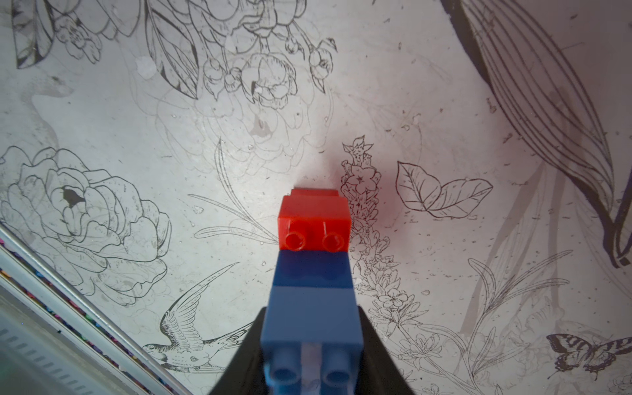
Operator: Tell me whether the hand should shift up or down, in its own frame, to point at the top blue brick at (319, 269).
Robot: Up.
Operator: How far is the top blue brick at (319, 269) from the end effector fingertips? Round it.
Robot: 2 centimetres.
